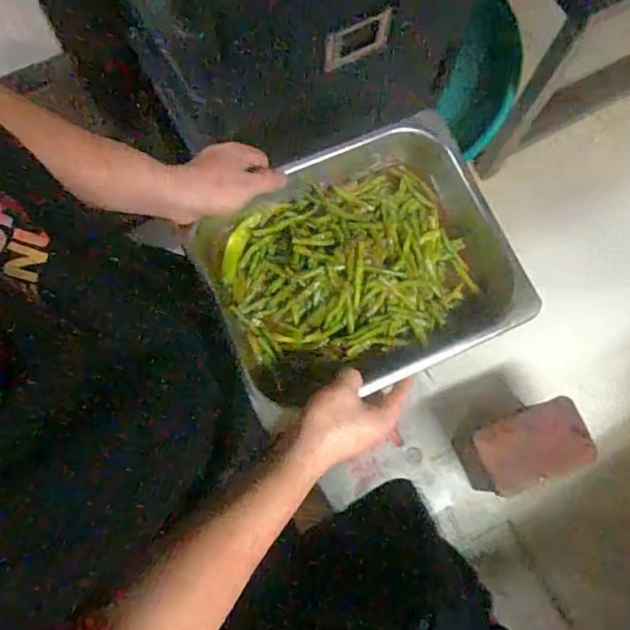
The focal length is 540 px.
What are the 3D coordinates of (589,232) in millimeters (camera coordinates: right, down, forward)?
(1056, -318, 2094)

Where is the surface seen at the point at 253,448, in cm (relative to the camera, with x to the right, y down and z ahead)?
(-5.7, 12.5, 50.9)

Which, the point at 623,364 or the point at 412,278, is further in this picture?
the point at 623,364

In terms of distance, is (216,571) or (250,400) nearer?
(216,571)

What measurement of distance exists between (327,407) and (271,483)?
8.3 centimetres

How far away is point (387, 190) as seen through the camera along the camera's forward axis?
0.648 metres

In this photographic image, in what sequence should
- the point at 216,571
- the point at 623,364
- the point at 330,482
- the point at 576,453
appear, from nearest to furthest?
the point at 216,571, the point at 576,453, the point at 330,482, the point at 623,364

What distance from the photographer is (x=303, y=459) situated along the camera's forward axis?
49.0 centimetres

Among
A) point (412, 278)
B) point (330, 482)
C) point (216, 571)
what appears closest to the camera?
point (216, 571)

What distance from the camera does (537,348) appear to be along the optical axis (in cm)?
209.3

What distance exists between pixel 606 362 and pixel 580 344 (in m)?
0.108

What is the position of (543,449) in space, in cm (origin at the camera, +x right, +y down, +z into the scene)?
(54.8, 32.2, 130.4)

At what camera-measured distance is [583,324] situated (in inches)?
81.54

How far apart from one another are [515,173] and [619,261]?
0.525 meters

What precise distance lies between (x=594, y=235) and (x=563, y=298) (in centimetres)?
28.0

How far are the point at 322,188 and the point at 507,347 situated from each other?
1683 millimetres

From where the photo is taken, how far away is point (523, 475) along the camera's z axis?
129.6 centimetres

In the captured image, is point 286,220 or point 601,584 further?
point 601,584

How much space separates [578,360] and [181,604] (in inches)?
75.80

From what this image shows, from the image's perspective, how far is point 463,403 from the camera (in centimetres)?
157.4

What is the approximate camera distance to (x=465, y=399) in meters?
1.588

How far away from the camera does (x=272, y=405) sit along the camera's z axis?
537 mm

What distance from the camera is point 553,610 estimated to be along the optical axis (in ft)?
4.989
